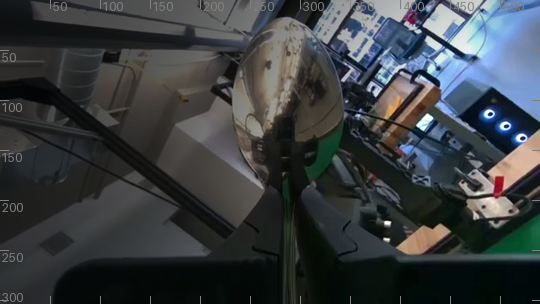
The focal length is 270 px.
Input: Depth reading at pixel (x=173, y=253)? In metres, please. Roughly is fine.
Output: 4.4
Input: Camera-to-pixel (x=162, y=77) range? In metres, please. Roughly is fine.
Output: 3.9
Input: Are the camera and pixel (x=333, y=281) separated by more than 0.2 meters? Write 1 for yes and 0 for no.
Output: 0
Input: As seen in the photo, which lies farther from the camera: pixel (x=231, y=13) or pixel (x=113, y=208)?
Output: pixel (x=113, y=208)
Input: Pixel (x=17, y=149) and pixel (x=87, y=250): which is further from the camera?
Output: pixel (x=87, y=250)
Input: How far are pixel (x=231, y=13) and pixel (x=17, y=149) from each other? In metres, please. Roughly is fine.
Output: 2.7
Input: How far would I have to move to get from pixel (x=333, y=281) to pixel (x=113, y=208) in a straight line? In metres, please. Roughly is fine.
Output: 5.1
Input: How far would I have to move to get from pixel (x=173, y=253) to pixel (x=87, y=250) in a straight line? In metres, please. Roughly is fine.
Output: 1.2
